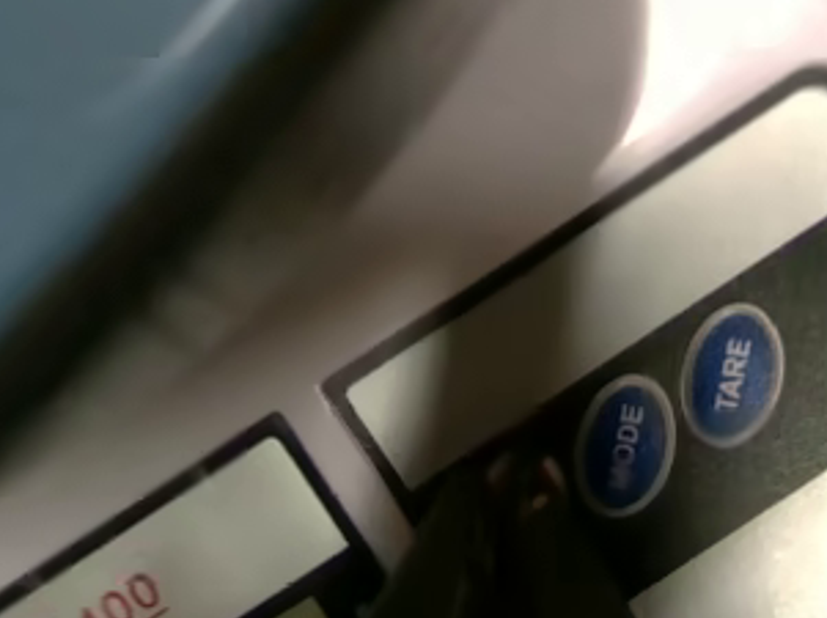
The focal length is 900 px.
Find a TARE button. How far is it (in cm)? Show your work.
Pixel: (734, 369)
Edge pixels: (732, 306), (732, 446)
Size in the image = 446 − 306 = 140 px
Actual size ≈ 1.6 cm
Depth = focal length × actual size ÷ size in the image = 900 × 1.6 ÷ 140 = 10.3 cm
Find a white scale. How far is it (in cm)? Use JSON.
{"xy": [666, 256], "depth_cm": 10.0}
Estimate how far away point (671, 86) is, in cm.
10.0
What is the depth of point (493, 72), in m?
0.101
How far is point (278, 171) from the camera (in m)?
0.104
